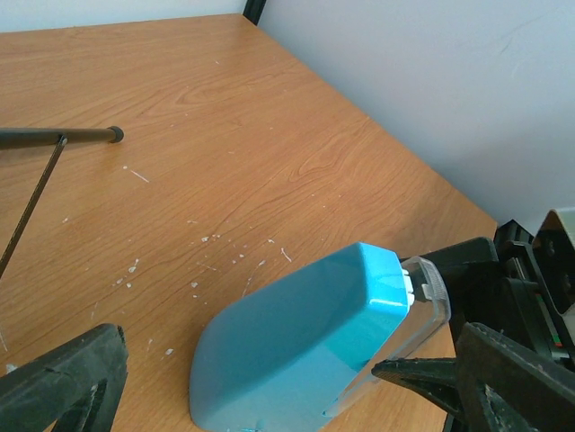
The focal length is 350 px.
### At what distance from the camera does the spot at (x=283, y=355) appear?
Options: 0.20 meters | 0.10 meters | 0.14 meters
0.20 meters

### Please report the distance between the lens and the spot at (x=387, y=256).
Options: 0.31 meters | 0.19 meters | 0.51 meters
0.19 meters

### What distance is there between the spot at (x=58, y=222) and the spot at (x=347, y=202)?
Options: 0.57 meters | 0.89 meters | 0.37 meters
0.37 meters

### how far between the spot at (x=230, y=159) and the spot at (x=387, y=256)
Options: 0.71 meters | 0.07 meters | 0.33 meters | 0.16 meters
0.33 meters

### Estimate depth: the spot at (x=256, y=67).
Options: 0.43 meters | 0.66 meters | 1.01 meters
0.66 meters

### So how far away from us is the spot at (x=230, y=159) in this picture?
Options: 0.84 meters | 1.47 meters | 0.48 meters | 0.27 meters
0.48 meters

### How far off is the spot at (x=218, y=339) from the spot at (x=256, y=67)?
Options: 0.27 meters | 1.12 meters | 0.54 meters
0.54 meters

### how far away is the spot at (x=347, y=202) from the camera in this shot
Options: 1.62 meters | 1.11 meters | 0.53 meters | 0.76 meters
0.53 meters

